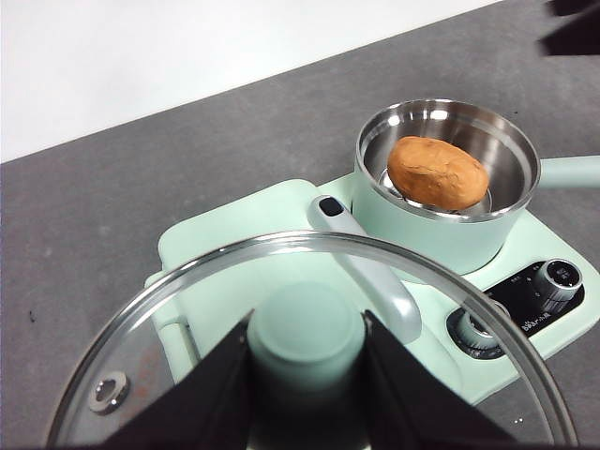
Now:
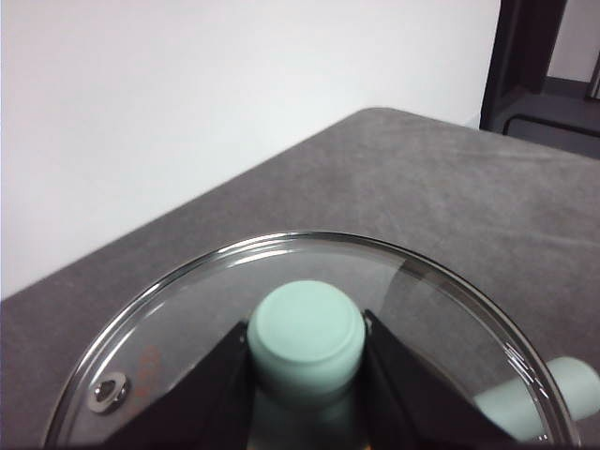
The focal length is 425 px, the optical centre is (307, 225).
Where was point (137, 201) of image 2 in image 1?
[327, 37]
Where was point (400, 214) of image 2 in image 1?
[530, 86]
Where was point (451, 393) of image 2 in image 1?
on the gripper
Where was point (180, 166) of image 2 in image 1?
[362, 15]
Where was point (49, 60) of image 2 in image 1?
out of view
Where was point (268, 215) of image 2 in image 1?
[421, 67]
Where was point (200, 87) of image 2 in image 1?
out of view
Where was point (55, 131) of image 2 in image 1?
out of view
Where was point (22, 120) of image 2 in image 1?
out of view
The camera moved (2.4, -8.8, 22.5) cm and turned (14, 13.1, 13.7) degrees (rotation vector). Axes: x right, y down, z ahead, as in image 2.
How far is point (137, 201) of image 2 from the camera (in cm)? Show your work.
In image 1: (327, 37)
Lens distortion: small
With the camera's turn undone = (327, 37) rotated by (-14, -13.1, -13.7) degrees = (200, 159)
Parallax in x = 200 − 137 = 63 px
Pixels from centre = 200 − 307 = -107 px
Depth = (focal length × move right − pixels from centre × move ahead) / parallax = (425 × 2.4 − (-107) × 22.5) / 63 = (1020 − (-2407.5)) / 63 = 3427.5 / 63 = 54.4 cm
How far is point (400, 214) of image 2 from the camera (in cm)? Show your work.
In image 1: (530, 86)
Lens distortion: small
With the camera's turn undone = (530, 86) rotated by (-14, -13.1, -13.7) degrees = (388, 169)
Parallax in y = 169 − 214 = -45 px
Pixels from centre = 169 − 225 = -56 px
Depth = (focal length × move down − pixels from centre × move ahead) / parallax = (425 × (-8.8) − (-56) × 22.5) / (-45) = (-3740 − (-1260)) / (-45) = -2480 / (-45) = 55.1 cm
